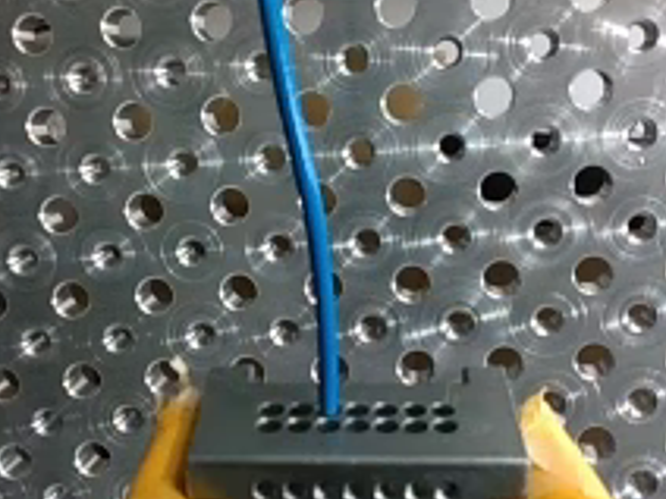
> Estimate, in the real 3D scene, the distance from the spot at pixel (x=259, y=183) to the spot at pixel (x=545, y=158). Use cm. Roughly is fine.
6 centimetres
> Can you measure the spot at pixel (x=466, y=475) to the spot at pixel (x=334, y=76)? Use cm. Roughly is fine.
11 centimetres
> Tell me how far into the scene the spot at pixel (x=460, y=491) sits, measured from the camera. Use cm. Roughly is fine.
12 centimetres
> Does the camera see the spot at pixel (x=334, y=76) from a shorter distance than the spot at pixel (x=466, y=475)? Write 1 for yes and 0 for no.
0
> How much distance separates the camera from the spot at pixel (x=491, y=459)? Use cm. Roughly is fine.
11 centimetres
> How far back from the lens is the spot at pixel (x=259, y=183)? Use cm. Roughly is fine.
21 centimetres
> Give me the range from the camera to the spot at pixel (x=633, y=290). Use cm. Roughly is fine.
21 centimetres
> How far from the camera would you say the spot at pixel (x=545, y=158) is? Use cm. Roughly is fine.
21 centimetres
